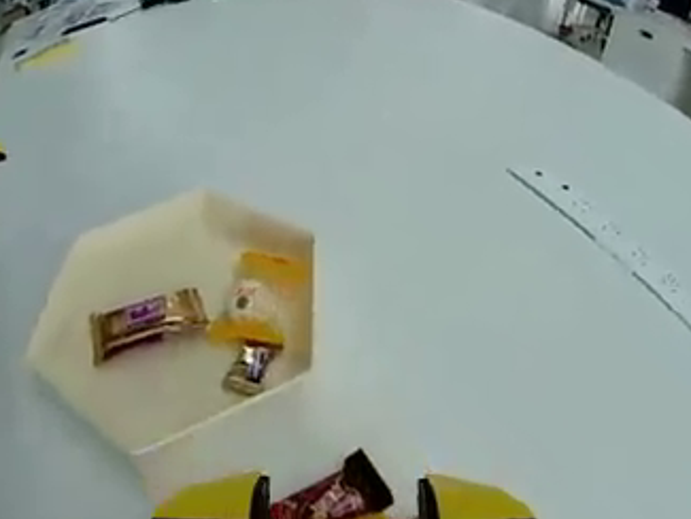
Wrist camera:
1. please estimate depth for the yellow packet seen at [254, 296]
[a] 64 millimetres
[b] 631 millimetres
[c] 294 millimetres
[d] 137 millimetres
[c]
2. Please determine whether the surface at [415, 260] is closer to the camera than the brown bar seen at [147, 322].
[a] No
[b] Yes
[a]
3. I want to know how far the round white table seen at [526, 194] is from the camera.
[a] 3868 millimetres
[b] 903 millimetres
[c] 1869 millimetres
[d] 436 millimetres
[d]
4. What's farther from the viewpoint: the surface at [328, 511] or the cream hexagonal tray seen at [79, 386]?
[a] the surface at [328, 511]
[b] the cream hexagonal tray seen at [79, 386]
[b]
